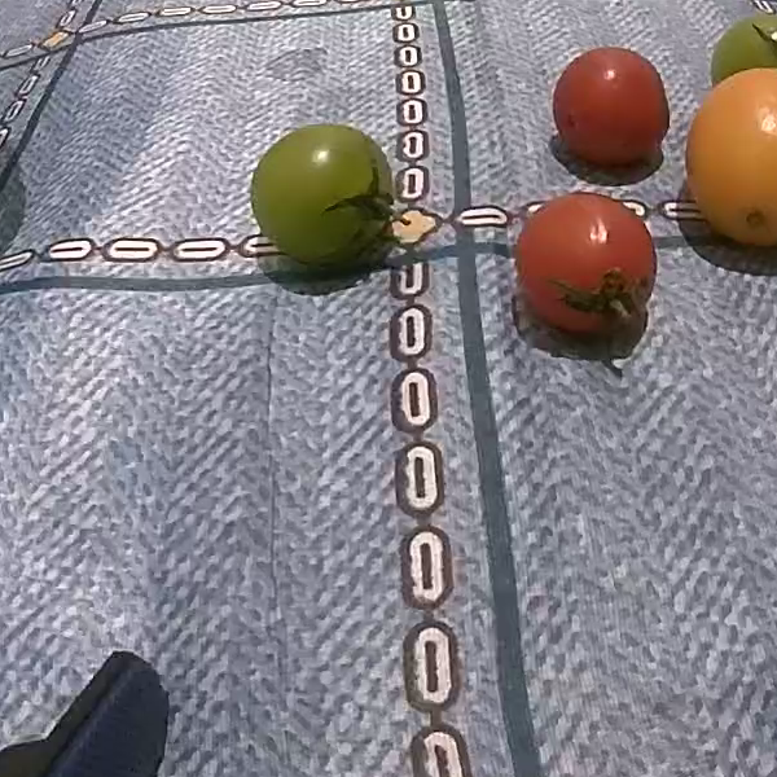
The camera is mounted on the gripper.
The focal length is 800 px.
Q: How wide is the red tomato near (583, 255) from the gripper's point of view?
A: That'd be about 0.026 metres.
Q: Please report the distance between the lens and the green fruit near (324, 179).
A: Around 0.147 metres.
